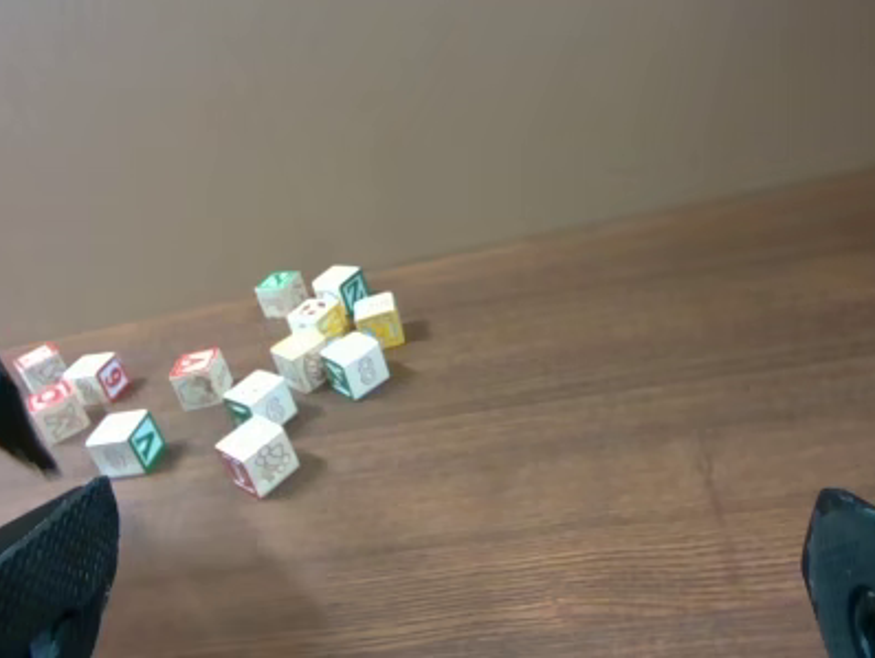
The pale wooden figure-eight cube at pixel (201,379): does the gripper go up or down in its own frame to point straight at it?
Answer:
down
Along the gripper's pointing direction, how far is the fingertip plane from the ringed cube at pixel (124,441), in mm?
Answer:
278 mm
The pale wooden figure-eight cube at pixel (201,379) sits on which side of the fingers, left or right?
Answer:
left
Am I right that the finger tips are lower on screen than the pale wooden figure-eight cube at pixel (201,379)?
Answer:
yes
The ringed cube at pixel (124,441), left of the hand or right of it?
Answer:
left
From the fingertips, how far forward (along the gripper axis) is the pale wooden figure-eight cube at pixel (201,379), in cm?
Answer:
34.3 cm
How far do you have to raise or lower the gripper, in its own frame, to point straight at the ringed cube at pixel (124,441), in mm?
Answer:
down by 212 mm
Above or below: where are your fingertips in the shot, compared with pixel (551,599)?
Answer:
above
